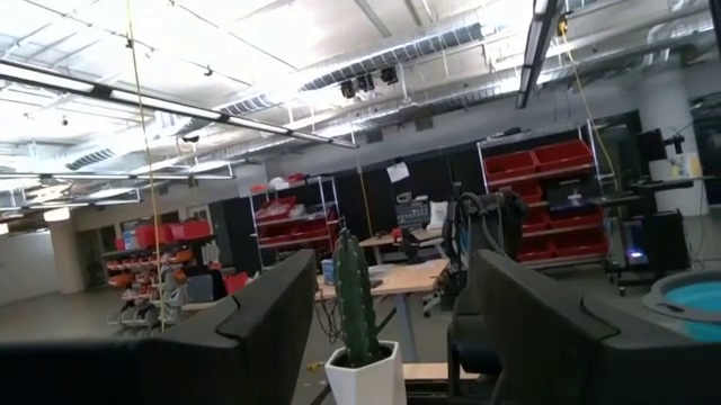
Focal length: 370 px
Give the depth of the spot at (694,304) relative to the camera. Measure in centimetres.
About 46 centimetres.
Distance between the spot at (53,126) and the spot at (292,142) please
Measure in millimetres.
About 2952 millimetres.
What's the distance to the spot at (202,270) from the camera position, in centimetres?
About 266 centimetres.
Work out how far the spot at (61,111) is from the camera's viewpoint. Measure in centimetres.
About 419 centimetres.
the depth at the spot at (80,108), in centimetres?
About 420 centimetres.
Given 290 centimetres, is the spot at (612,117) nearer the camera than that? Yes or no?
No.
